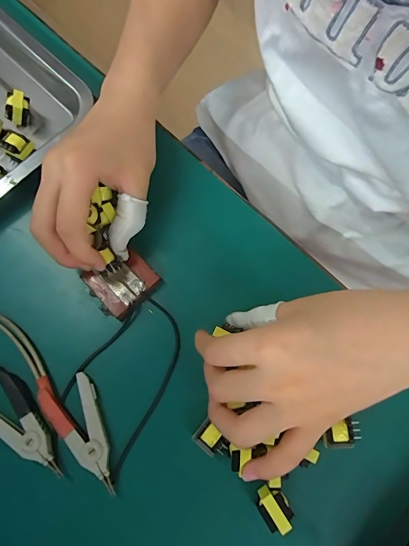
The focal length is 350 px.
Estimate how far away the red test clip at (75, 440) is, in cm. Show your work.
Endpoints: (81, 373), (112, 494)
True size ≈ 9.4 cm
Apparent size = √((112 − 81)² + (494 − 373)²) = 125 px
Distance from the camera = focal length × true size ÷ apparent size = 350 × 9.4 ÷ 125 = 26.3 cm
